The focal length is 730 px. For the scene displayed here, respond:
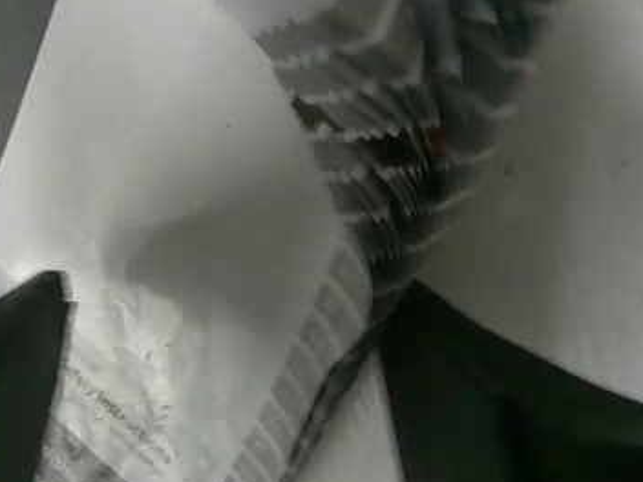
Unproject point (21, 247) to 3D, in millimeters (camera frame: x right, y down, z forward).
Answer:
(-73, 2, 170)

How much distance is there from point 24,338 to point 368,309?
57mm

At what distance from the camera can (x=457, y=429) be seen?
0.311 ft

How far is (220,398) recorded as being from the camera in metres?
0.154

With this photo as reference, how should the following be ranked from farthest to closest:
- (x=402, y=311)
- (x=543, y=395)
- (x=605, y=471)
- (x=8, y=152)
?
(x=8, y=152)
(x=402, y=311)
(x=543, y=395)
(x=605, y=471)

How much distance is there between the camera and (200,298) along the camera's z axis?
0.499ft

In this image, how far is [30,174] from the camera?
0.164 m

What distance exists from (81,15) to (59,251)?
0.055 metres

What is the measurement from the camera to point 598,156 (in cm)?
13.7

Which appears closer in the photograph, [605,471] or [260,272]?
[605,471]

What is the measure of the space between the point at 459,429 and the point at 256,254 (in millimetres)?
62

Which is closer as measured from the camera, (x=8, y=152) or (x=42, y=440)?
(x=42, y=440)

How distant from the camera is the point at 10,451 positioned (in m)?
0.109

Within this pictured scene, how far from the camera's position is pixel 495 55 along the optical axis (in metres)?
0.101

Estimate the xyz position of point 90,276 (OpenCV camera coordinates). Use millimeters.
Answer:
(-53, 8, 162)

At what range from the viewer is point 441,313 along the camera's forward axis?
0.116 meters

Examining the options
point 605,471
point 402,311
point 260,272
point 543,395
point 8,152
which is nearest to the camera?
point 605,471

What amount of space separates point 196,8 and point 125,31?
0.060ft

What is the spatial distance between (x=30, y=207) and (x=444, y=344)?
4.31 inches

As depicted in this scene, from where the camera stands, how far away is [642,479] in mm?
52

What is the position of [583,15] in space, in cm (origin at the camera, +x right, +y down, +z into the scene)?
(4.7, -4.0, 13.1)

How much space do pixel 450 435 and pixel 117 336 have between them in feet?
0.297

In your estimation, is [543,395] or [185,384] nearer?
[543,395]
